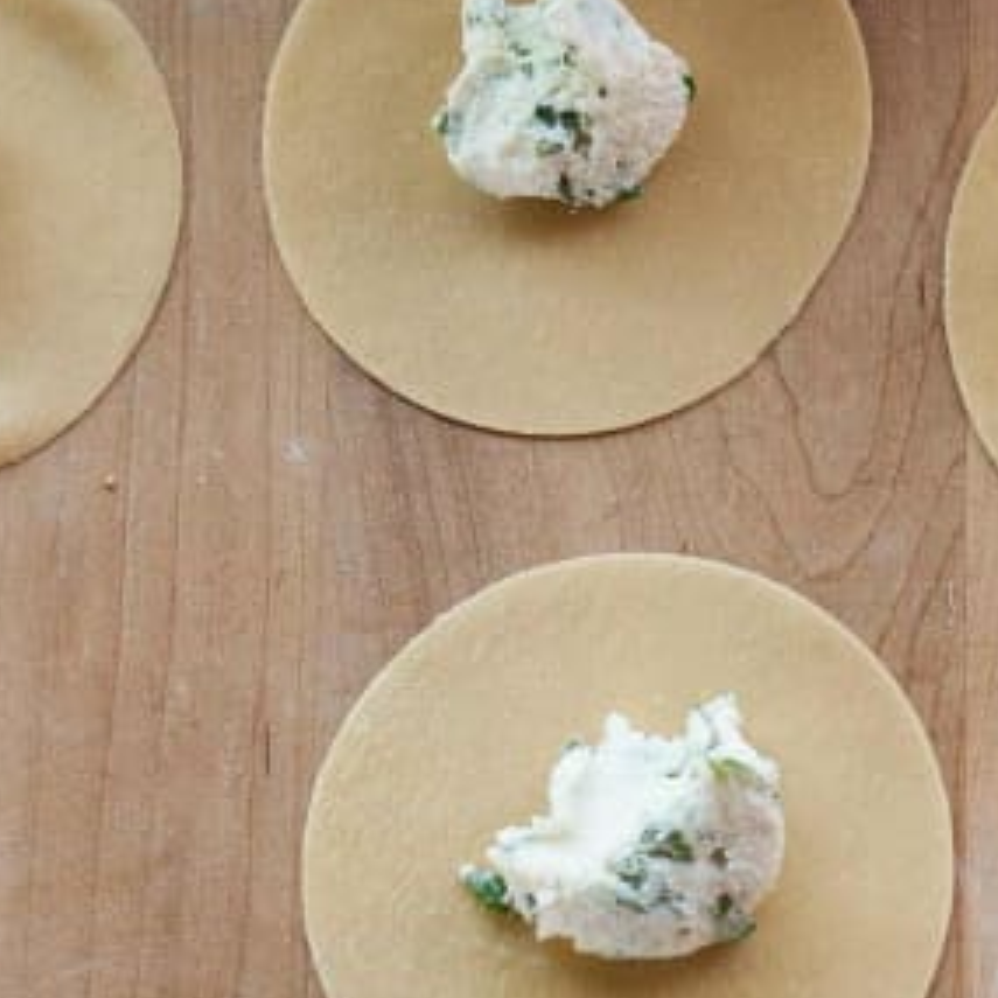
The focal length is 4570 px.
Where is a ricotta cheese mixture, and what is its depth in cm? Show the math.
Position in the image: (646, 842)
Edge pixels: (491, 908), (779, 782)
Size in pixels = √((779 - 491)² + (908 - 782)²) = 314 px
True size ≈ 3.8 cm
Distance from the camera = focal length · true size / size in pixels = 4570 · 3.8 / 314 = 55.3 cm
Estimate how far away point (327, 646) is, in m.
0.567
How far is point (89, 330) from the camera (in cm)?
57.0
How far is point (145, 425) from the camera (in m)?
0.570
